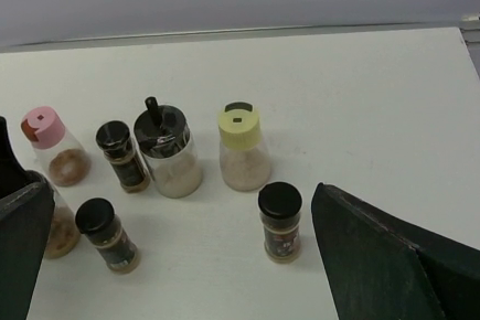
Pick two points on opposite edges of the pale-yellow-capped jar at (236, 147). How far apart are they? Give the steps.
True size ≈ 5.2 cm
Edge pixels: (220, 152), (264, 141)
Size in pixels = √((264 - 220)² + (152 - 141)²) = 45 px
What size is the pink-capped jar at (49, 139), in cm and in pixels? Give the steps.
True size ≈ 11.7 cm
Edge pixels: (31, 111), (78, 181)
Size in pixels = √((78 - 31)² + (181 - 111)²) = 84 px
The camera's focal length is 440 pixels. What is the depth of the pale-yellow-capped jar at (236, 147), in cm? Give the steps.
Distance = focal length × true size / size in pixels = 440 × 5.2 / 45 = 50.8 cm
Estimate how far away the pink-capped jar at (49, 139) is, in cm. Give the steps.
Distance = focal length × true size / size in pixels = 440 × 11.7 / 84 = 61.3 cm
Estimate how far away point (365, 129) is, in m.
0.562
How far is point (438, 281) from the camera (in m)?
0.074
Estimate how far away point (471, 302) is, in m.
0.065
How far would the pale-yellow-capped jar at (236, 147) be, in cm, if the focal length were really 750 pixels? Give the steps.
Distance = focal length × true size / size in pixels = 750 × 5.2 / 45 = 86.7 cm
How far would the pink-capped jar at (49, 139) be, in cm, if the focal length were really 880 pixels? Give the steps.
Distance = focal length × true size / size in pixels = 880 × 11.7 / 84 = 122.6 cm
